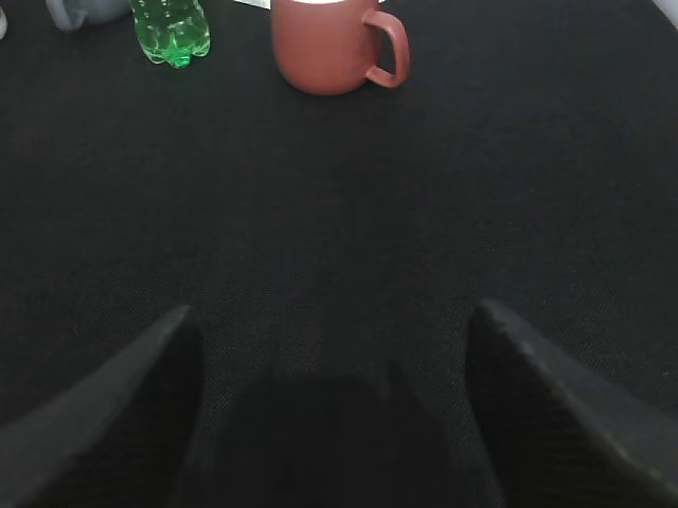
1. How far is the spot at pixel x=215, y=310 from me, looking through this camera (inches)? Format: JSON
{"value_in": 10.3}
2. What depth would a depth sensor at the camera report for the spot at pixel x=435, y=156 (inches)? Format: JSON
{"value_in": 12.4}
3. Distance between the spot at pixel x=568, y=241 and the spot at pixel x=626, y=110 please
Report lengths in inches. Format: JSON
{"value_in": 4.4}
